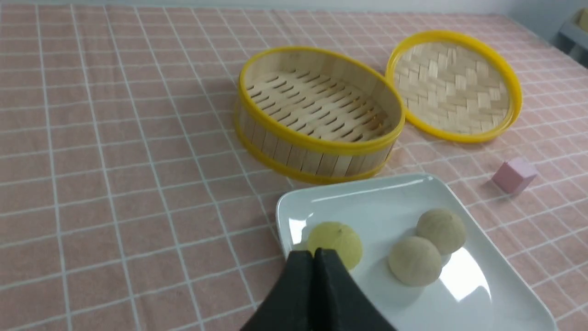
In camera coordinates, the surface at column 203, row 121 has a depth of 0.543 metres.
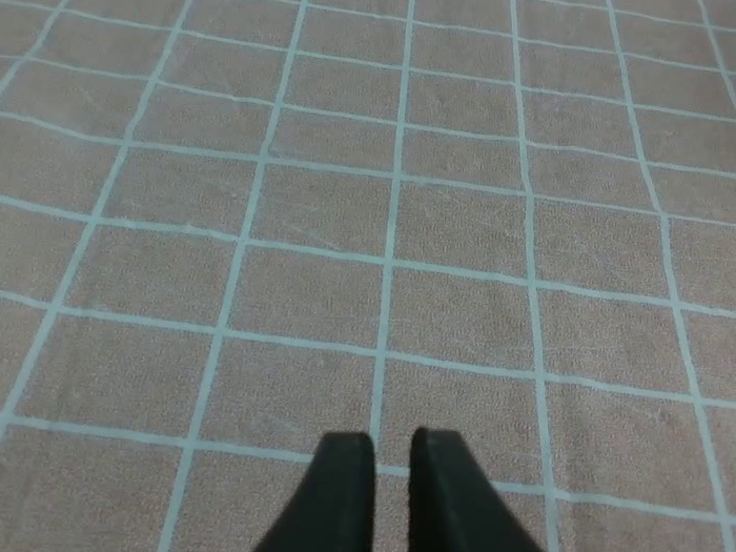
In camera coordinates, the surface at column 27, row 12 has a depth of 0.377 metres.
